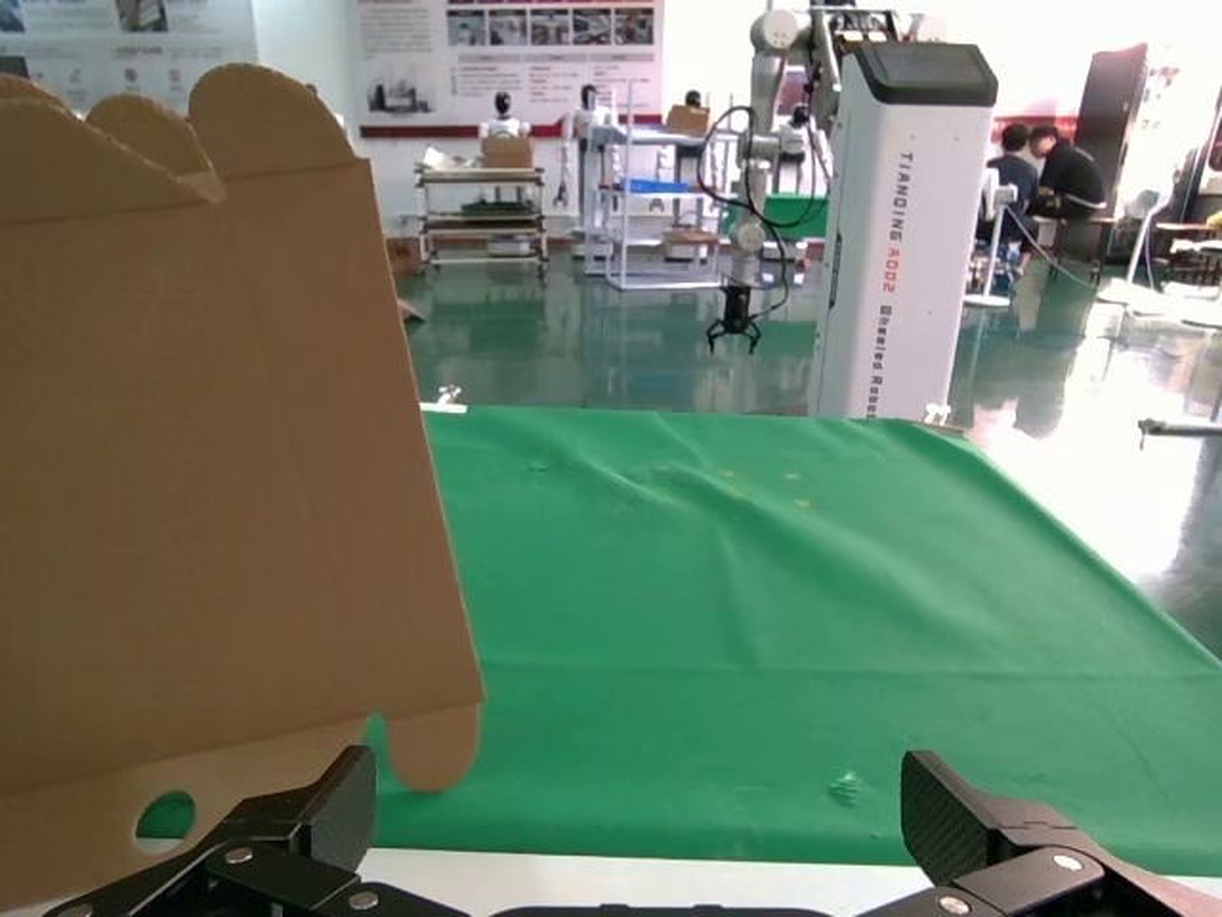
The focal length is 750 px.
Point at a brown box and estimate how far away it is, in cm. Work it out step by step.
Position in the image: (503, 151)
Edge pixels: (484, 152), (533, 152)
Size in pixels = 533 - 484 = 49 px
Physical size ≈ 34.4 cm
Distance from the camera = focal length · physical size / size in pixels = 750 · 34.4 / 49 = 526.5 cm
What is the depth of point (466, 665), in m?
0.32
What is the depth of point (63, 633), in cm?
27.3
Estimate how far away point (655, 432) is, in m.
0.79
